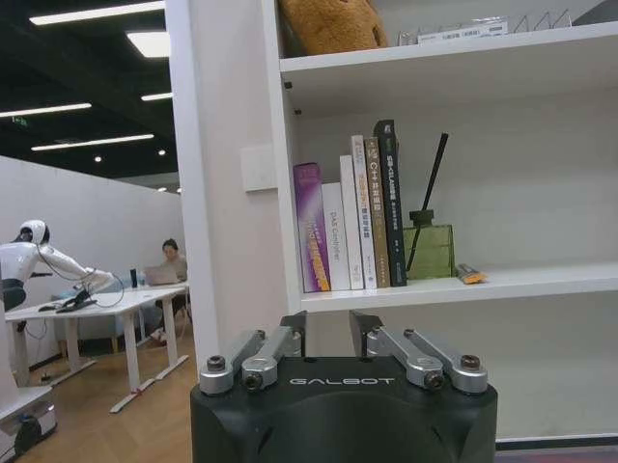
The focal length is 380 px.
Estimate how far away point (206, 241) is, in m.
0.80
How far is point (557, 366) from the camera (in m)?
0.75
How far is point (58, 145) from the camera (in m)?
6.07
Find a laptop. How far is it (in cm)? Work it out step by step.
Location: (157, 275)
Endpoints: (144, 277), (175, 273)
Size in the image = √((175 - 144)² + (277 - 273)²) = 31 px
Physical size ≈ 36.1 cm
Depth = focal length · physical size / size in the image = 380 · 36.1 / 31 = 442.5 cm
